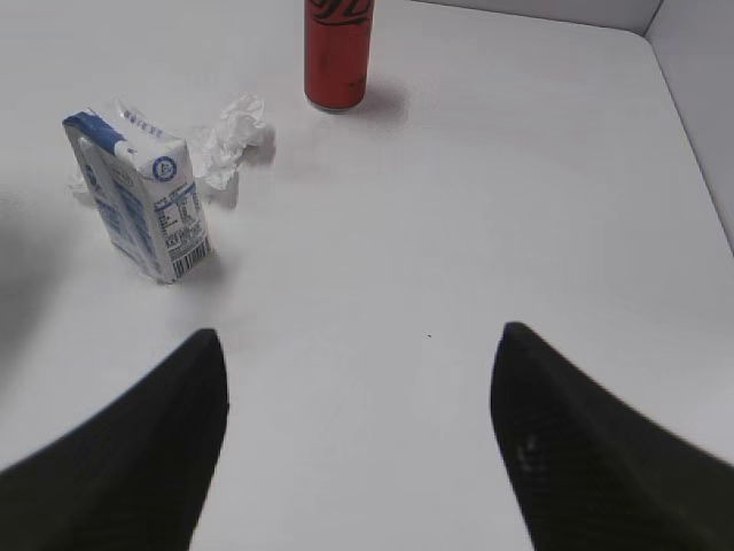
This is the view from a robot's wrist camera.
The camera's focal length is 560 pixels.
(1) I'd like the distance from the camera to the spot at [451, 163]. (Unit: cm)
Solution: 45.7 cm
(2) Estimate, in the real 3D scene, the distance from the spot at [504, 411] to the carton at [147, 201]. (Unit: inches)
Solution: 9.9 in
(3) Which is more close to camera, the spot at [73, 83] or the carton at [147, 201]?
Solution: the carton at [147, 201]
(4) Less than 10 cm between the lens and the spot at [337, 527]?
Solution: no
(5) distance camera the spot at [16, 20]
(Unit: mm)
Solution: 529 mm
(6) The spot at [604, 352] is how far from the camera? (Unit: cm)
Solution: 36.2 cm
